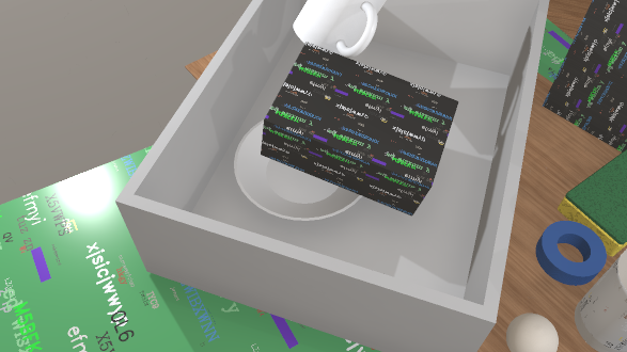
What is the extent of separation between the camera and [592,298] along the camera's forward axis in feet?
1.654

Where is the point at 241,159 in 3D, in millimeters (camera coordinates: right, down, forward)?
(-75, -18, 613)

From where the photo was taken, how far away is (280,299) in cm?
50.3

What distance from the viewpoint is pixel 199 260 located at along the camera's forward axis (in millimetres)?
499

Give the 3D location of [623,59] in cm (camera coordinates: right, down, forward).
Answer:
(31.7, -12.0, 58.6)

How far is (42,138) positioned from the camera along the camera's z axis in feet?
2.947

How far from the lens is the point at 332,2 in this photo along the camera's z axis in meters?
0.571

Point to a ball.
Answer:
(532,338)

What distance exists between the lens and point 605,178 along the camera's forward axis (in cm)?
59.6

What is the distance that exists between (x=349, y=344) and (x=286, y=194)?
0.165 metres

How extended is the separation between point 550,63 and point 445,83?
0.498 feet

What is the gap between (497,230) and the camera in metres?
0.452

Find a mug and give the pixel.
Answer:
(343,8)

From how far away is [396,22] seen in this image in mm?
720

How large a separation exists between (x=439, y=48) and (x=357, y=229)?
11.06 inches

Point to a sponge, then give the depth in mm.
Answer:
(622, 200), 581 mm
